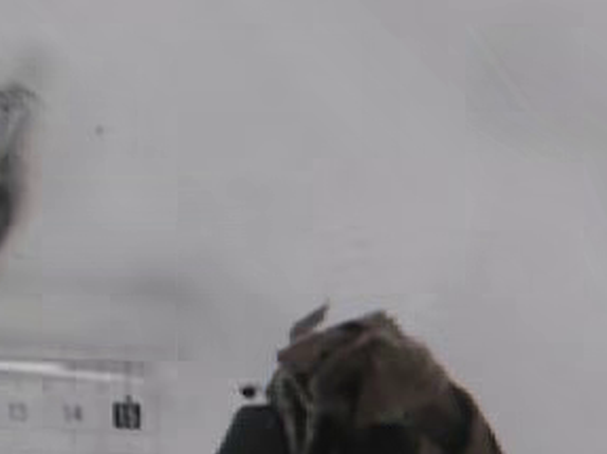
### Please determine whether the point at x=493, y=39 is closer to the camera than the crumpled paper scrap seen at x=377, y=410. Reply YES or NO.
NO

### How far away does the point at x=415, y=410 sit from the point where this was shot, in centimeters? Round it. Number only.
11

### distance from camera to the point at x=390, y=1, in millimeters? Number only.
179

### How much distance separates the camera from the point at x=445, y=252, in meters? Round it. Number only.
0.19

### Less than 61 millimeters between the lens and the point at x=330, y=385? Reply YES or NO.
NO

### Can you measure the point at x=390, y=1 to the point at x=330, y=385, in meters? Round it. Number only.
0.09

